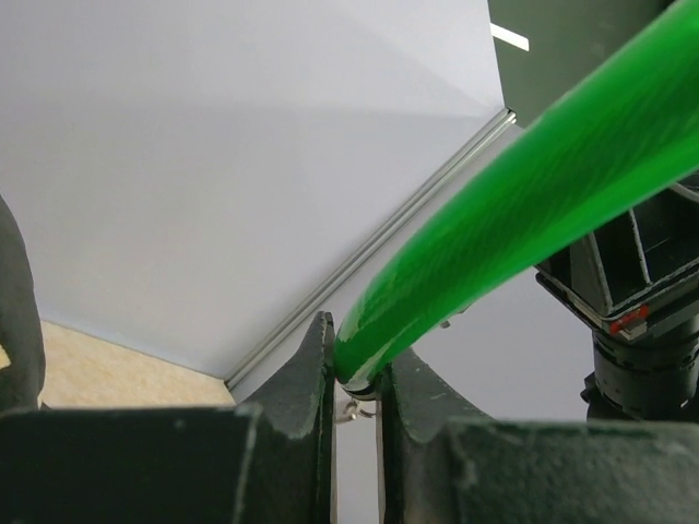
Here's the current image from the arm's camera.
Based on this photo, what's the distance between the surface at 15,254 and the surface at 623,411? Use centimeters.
They're about 51.3 cm apart.

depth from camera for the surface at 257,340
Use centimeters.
The depth is 110.9 cm.

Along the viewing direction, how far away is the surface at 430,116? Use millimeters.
Somewhere near 993 mm.

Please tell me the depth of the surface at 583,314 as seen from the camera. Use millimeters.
228 mm.

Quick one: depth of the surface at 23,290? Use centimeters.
It's 43.2 cm away.

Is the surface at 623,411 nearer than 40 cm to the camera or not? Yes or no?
Yes.

